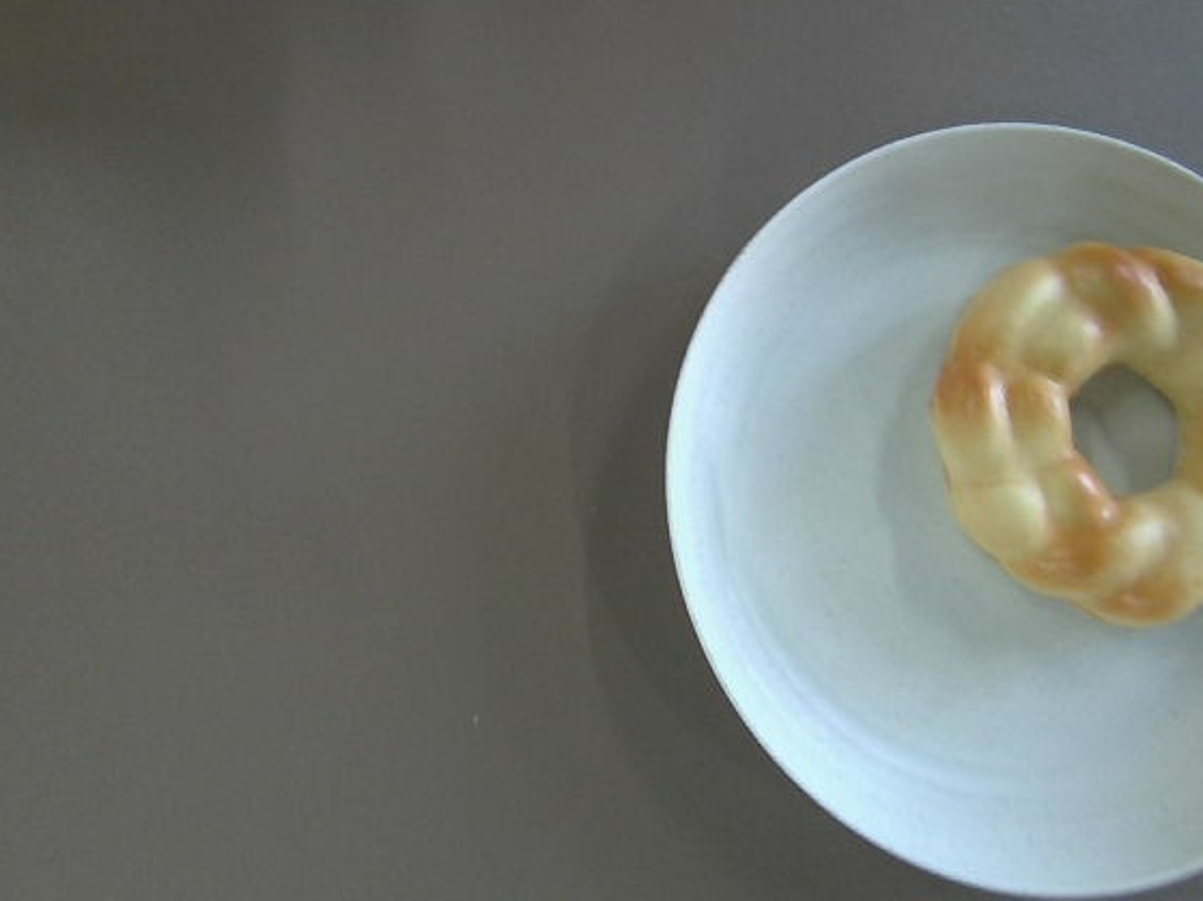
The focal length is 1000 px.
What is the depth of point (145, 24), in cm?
29.7
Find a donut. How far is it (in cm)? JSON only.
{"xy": [1139, 558], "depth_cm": 25.4}
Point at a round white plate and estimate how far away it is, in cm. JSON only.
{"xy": [1023, 745], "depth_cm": 26.6}
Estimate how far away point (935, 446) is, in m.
0.28
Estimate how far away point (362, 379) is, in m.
0.28
